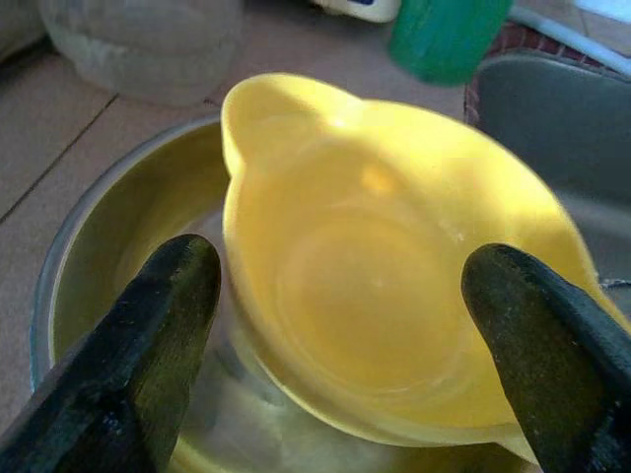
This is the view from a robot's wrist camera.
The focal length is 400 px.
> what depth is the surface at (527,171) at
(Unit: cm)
13.9 centimeters
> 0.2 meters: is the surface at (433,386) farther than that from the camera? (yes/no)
No
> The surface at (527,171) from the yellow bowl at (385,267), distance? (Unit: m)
0.061 meters
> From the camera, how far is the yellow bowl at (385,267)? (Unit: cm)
14.2 centimeters
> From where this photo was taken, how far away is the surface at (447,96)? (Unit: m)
0.246 meters
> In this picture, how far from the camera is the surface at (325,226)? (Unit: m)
0.143 meters
